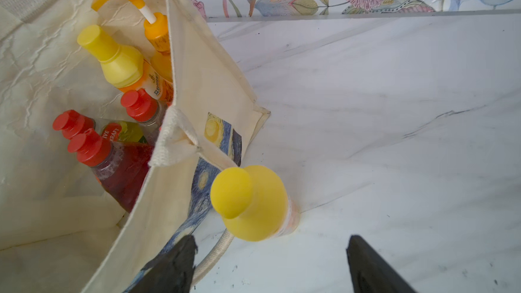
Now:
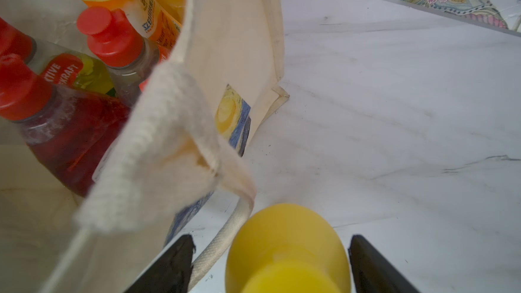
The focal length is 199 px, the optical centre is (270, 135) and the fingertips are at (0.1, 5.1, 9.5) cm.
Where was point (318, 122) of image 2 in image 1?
[297, 126]
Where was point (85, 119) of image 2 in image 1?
[130, 158]
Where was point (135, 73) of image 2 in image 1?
[154, 123]
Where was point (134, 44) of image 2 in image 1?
[152, 105]
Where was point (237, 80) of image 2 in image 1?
[216, 110]
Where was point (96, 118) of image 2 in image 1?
[136, 157]
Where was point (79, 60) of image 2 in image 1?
[119, 125]
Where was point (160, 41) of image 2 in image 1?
[166, 99]
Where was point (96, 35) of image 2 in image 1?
[131, 106]
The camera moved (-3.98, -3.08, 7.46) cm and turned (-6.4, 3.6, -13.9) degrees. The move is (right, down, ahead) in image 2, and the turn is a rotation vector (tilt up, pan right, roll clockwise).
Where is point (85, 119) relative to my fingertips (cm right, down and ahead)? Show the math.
Same point in image 1: (130, 158)
Lens distortion: small
With the camera's turn undone = (130, 158) rotated by (6.4, -3.6, 13.9) degrees = (111, 99)
Disparity in x = 111 - 85 = 26 px
Pixels from centre = 111 - 270 = -159 px
Depth = (focal length × move right - pixels from centre × move ahead) / disparity = (199 × (-3.98) - (-159) × 7.46) / 26 = (-792.02 - (-1186.14)) / 26 = 394.12 / 26 = 15.2 cm
Right of the camera = (x - centre x) × depth / focal length = (85 - 270) × 15.2 / 199 = -14.1 cm
Down from the camera = (y - centre y) × depth / focal length = (119 - 135) × 15.2 / 199 = -1.2 cm
Offset = (right, down, depth) - fingertips = (-14.1, -1.2, 15.2) - (0.1, 5.1, 9.5) = (-14.2, -6.3, 5.7) cm
Between the fingers? no
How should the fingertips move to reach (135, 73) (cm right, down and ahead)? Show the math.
Same point in image 1: (154, 123)
Lens distortion: small
With the camera's turn undone = (154, 123) rotated by (6.4, -3.6, 13.9) degrees = (143, 69)
Disparity in x = 143 - 135 = 8 px, too small to triangulate
Depth by eye ≈ 14.4 cm
Right of the camera ≈ -9.8 cm
Down from the camera ≈ -4.1 cm
Offset = (right, down, depth) - fingertips = (-9.8, -4.1, 14.4) - (0.1, 5.1, 9.5) = (-9.9, -9.2, 4.9) cm
Between the fingers? no
